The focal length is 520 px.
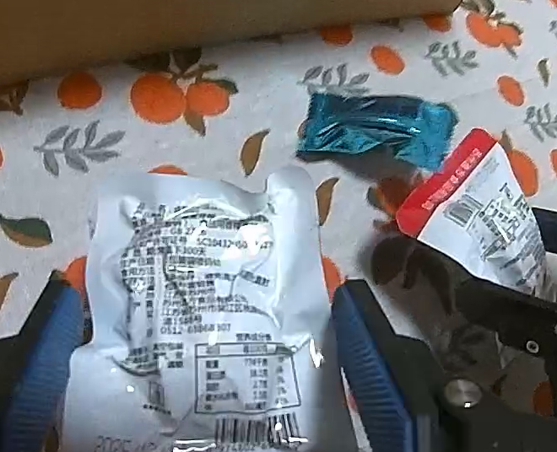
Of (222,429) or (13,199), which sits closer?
(222,429)

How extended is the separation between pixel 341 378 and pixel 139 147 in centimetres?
13.8

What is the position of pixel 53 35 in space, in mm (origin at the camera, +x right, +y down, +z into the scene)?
(-90, -76, 185)

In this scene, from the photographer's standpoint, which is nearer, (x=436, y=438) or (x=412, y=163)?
(x=436, y=438)

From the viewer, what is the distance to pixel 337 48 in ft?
0.834

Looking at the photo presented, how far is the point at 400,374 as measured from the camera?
0.292ft

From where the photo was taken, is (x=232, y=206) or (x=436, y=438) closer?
(x=436, y=438)

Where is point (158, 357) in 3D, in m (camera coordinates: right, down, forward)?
(-0.025, 0.029, 0.107)

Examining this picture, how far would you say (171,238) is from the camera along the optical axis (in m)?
0.120

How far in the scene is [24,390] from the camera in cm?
8.0

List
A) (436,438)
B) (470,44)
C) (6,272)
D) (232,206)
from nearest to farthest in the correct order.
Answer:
(436,438) < (232,206) < (6,272) < (470,44)

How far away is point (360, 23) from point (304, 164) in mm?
97

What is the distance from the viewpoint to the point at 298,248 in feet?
0.415

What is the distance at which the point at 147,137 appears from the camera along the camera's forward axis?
213 mm

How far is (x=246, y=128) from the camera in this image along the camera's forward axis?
226mm

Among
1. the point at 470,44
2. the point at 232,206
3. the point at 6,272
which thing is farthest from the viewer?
the point at 470,44

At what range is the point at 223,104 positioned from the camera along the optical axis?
227 mm

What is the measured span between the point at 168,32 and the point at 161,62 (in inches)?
0.75

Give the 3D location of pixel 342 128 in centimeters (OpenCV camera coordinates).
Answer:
(2.8, -4.2, 22.5)

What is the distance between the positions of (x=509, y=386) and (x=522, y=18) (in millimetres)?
237

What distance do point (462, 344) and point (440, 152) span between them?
88mm

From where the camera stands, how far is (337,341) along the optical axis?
119 mm
